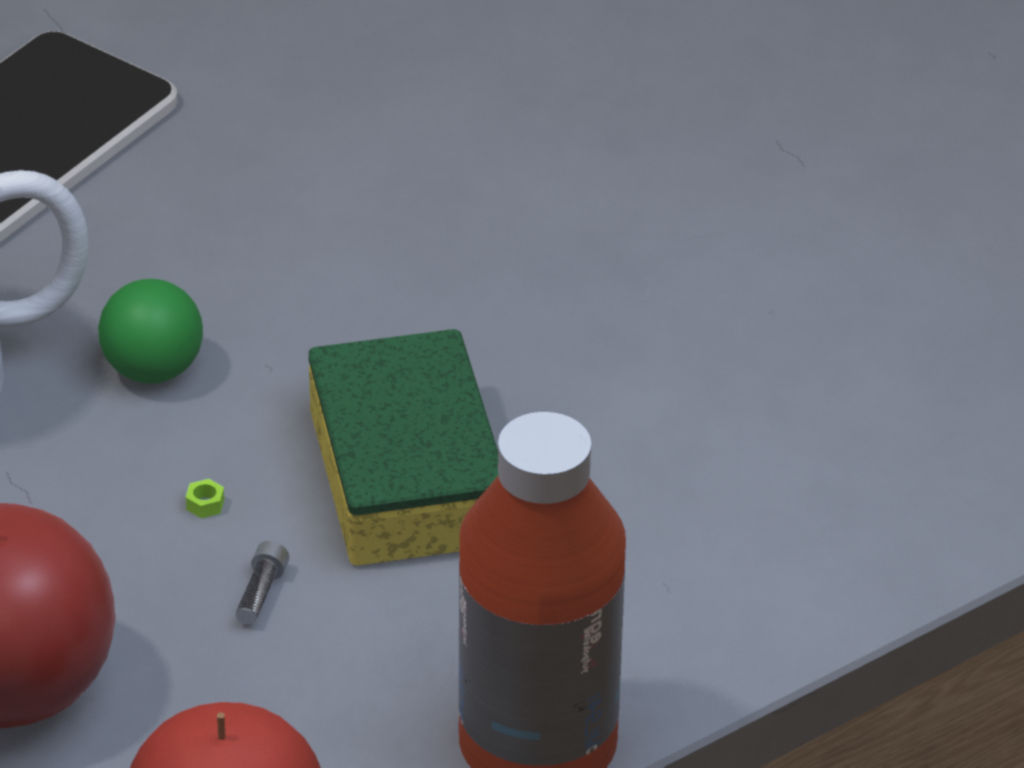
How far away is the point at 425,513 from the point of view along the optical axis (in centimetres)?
141.2

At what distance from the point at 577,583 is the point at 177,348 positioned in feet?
0.85

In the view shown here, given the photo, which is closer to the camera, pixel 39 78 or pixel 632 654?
pixel 632 654

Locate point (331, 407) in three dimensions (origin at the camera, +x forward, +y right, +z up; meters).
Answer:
(1.441, -0.066, -0.009)

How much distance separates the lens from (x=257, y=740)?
1.27 meters

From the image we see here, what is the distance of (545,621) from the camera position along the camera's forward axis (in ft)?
4.22

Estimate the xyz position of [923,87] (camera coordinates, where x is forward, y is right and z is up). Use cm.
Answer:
(164.6, 17.3, 12.4)

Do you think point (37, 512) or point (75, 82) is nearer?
point (37, 512)

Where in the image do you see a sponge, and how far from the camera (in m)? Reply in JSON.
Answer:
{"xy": [401, 442], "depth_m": 1.427}

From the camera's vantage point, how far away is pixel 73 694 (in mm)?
1340

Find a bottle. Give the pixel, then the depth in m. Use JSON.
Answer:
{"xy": [541, 606], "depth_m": 1.280}

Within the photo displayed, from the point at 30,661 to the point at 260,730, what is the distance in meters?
0.09

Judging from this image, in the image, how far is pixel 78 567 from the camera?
1.33m

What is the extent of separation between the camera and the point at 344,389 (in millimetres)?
1449

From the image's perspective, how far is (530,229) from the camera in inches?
61.89

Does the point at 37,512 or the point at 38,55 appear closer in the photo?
the point at 37,512

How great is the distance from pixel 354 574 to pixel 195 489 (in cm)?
7.1

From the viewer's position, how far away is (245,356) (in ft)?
4.96

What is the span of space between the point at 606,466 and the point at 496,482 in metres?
0.19
